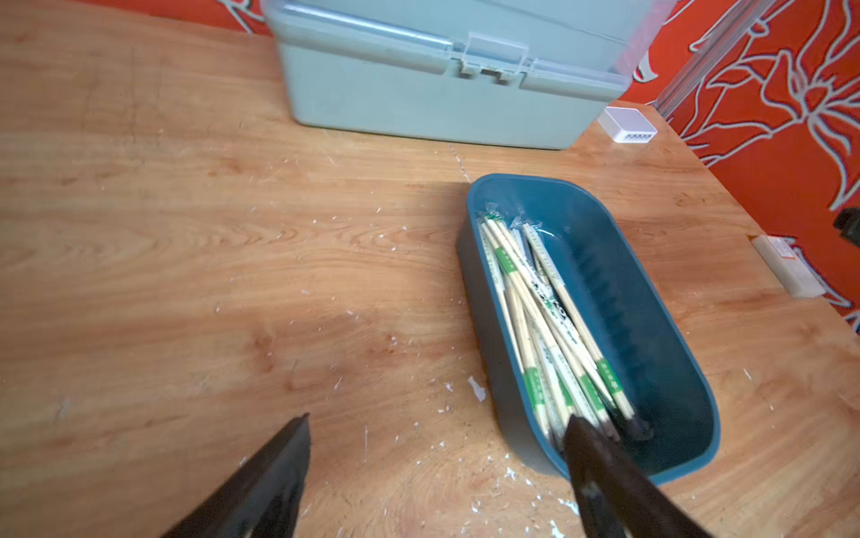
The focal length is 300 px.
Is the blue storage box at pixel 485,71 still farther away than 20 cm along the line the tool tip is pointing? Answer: Yes
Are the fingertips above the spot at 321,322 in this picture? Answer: No.
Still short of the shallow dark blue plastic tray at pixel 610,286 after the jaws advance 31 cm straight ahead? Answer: No
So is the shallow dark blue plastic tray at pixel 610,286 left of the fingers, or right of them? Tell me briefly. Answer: Should be right.
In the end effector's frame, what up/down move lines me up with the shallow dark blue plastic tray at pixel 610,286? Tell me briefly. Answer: Go 7.1 cm down.
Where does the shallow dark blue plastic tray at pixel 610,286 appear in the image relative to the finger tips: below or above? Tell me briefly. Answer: The shallow dark blue plastic tray at pixel 610,286 appears above the finger tips in the image.
